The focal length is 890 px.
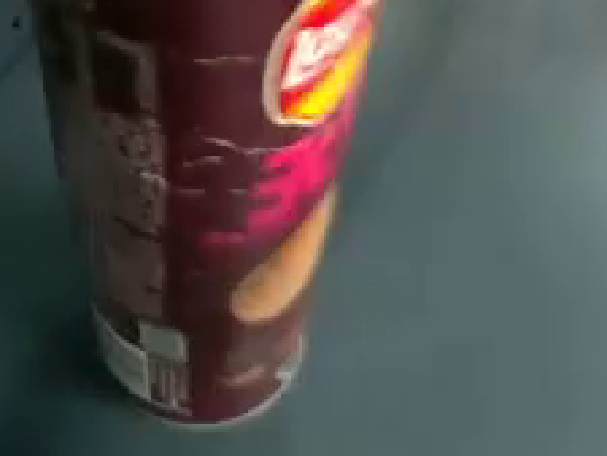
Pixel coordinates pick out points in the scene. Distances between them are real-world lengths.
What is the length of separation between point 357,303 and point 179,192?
5.63 inches

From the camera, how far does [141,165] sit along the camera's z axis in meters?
0.171

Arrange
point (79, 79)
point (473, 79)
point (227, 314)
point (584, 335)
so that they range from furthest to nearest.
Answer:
point (473, 79), point (584, 335), point (227, 314), point (79, 79)

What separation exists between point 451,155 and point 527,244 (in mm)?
46

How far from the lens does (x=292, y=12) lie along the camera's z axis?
14.1cm

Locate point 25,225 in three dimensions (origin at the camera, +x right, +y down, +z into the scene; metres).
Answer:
(-0.102, -0.001, 0.317)

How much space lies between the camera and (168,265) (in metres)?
0.200

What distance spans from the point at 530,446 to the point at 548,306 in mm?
52

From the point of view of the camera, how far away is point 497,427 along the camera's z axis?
0.287m

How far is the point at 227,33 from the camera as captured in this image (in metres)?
0.141

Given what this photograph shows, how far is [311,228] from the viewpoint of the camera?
209 mm

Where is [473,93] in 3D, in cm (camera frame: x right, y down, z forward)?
(6.9, -5.6, 36.9)

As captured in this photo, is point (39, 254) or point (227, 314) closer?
point (227, 314)

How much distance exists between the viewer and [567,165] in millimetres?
349

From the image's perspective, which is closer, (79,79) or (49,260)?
(79,79)

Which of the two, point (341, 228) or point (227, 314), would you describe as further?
point (341, 228)

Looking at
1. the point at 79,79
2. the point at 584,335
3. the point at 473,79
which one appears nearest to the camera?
the point at 79,79

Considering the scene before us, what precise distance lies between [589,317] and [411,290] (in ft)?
0.197

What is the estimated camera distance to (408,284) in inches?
12.38

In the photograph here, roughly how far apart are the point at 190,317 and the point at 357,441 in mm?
88

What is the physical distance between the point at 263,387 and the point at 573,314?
0.113m

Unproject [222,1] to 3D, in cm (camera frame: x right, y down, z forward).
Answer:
(-1.3, -3.5, 13.5)

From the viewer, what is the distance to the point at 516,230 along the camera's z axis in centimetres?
33.0
